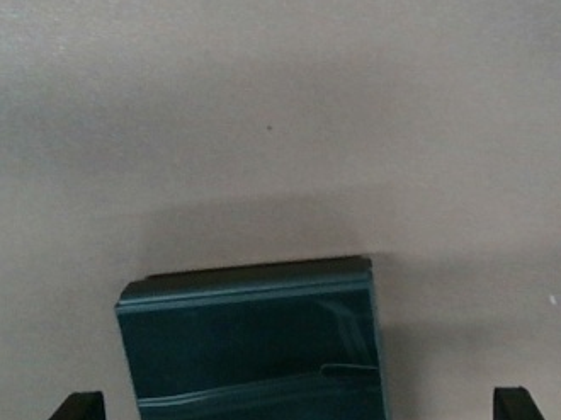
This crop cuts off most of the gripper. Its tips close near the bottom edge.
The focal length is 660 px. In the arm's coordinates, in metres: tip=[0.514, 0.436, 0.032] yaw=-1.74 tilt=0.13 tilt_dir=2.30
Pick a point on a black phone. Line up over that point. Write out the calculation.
Black phone: pixel (259, 397)
Where the gripper would land: (308, 367)
Gap right in the image ≈ -0.014 m
Gap up in the image ≈ -0.009 m
Image right, in the arm's axes = (cos(yaw), sin(yaw)) = (cos(-1.74), sin(-1.74)) = (-0.168, -0.986)
Image up, in the arm's axes = (-sin(yaw), cos(yaw)) = (0.986, -0.168)
Move = gap right * image right + gap up * image up = -0.014 * (-0.168, -0.986) + (-0.009) * (0.986, -0.168) = (-0.007, 0.015) m
New position = tip + move = (0.514, 0.436) + (-0.007, 0.015) = (0.507, 0.451) m
Distance to move = sqrt((-0.007)^2 + 0.015^2) = 0.017 m
Lined up already (within 0.02 m)? 0.017 < 0.02, so yes
